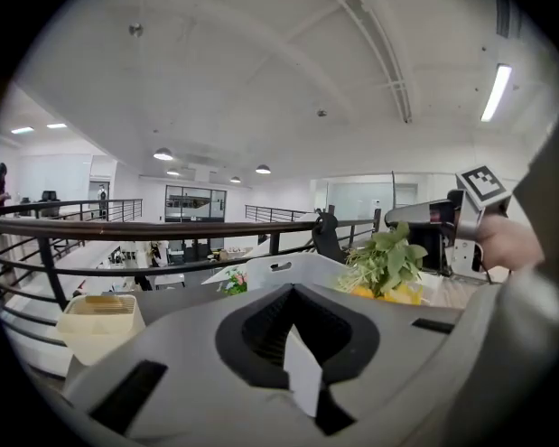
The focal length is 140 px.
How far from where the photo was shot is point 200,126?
3029mm

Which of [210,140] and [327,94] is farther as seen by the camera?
[210,140]

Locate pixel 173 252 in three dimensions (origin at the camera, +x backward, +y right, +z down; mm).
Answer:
(-5390, -4853, 1359)

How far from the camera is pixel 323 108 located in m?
1.892

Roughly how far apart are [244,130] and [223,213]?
165.27 inches

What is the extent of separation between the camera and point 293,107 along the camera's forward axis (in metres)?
2.455

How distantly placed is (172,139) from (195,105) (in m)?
1.855

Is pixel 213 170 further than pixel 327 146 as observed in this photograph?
Yes

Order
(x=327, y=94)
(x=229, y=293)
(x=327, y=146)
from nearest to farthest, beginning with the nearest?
(x=229, y=293)
(x=327, y=94)
(x=327, y=146)

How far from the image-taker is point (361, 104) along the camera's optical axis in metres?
1.962

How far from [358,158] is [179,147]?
5823 mm

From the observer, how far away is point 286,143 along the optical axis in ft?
12.889

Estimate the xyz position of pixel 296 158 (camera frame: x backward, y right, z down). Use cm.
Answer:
(-436.2, 57.6, -225.0)

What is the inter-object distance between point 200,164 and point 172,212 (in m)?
2.542

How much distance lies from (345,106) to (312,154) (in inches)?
71.88

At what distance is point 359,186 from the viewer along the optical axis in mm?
4334

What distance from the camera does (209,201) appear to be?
6.162 meters

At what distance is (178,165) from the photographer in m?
4.502

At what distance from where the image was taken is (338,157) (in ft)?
11.093

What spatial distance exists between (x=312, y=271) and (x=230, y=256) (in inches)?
243.77

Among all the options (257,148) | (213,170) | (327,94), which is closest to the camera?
(327,94)

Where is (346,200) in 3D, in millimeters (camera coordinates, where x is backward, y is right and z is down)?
(-4668, 2485, -869)

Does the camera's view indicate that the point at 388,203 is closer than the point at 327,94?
No
